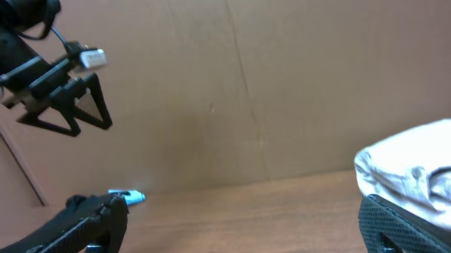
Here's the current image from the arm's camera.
Question: Should the hand be moved left or right to match up with the cloth at pixel [441, 147]?
A: left
B: right
Answer: B

Question: Would the cloth at pixel [441, 147] remain out ahead of the end effector after it moves 20 cm forward?
A: Yes
B: No
Answer: A

